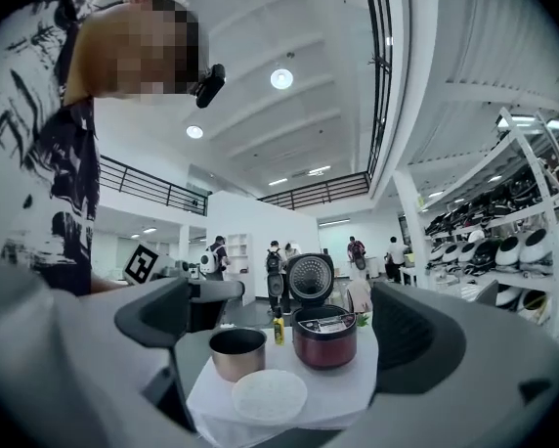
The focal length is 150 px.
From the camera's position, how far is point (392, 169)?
2191 millimetres

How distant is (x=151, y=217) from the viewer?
11.176 feet

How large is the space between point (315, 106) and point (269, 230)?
4.823 m

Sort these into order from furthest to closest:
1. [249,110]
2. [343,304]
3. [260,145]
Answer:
1. [260,145]
2. [249,110]
3. [343,304]

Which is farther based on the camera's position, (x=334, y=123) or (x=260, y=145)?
(x=260, y=145)

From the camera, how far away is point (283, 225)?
12.957 ft

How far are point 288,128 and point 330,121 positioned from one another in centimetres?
178.4

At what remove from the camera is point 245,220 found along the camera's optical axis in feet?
14.472

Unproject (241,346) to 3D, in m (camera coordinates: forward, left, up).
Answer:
(0.582, 0.173, -0.583)

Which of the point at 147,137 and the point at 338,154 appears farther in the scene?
the point at 338,154

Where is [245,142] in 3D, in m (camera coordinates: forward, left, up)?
(6.023, 1.534, 3.698)

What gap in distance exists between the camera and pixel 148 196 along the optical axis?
3.557m

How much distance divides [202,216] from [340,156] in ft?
23.941

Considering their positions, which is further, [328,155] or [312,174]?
[312,174]

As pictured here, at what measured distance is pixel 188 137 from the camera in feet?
15.719

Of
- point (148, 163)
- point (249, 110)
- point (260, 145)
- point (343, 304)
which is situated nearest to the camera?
point (343, 304)

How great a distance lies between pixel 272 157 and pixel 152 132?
5385mm

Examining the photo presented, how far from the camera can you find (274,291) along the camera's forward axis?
2.803 metres

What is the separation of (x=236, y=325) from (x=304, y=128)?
6853mm

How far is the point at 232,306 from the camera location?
132.70 inches

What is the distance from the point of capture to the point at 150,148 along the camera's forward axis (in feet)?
11.509

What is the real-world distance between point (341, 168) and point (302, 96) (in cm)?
510.2

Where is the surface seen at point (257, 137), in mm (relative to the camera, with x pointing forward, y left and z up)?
(5827, 967, 3805)
